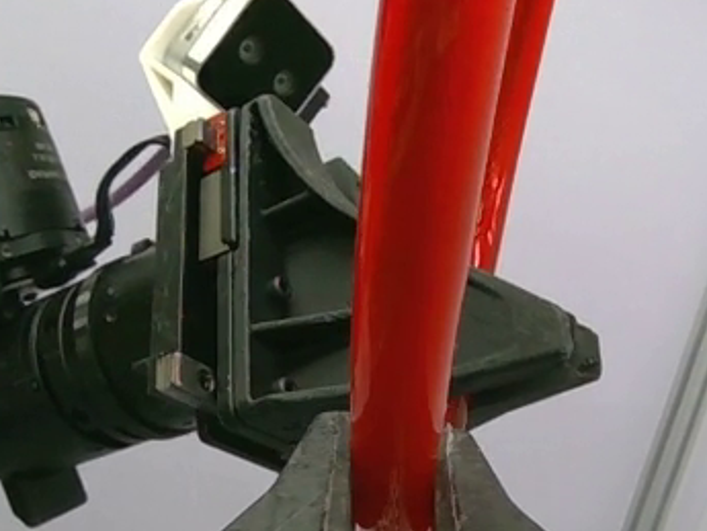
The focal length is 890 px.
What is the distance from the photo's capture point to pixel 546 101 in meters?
0.788

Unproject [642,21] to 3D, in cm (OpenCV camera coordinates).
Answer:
(26.5, -22.2, 81.4)

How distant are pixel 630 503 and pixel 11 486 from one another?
738 millimetres

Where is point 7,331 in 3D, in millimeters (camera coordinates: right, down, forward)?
(-107, 21, 283)

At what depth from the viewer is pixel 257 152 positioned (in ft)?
0.845

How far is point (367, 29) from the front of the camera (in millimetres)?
719

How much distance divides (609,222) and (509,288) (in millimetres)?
659

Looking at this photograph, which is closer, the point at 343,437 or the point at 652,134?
the point at 343,437

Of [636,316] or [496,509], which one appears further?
[636,316]

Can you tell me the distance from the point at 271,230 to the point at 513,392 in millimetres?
81

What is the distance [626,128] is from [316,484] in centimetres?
77.3

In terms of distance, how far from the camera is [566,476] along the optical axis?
858 mm

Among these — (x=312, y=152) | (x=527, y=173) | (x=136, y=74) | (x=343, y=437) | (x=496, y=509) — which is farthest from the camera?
(x=527, y=173)

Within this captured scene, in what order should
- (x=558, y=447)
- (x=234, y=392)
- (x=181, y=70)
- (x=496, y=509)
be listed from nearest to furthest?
(x=496, y=509)
(x=234, y=392)
(x=181, y=70)
(x=558, y=447)

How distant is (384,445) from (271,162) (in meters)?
0.156

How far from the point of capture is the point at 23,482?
0.300 metres

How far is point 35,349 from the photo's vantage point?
0.901ft

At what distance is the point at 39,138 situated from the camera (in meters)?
0.306

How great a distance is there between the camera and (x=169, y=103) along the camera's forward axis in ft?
0.932

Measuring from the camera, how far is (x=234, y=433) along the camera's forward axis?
0.735 ft

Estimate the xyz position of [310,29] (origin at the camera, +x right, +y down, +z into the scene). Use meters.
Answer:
(-0.014, -0.077, 0.302)

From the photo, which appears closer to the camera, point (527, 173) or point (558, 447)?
point (527, 173)

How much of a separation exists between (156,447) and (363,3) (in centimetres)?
38.8
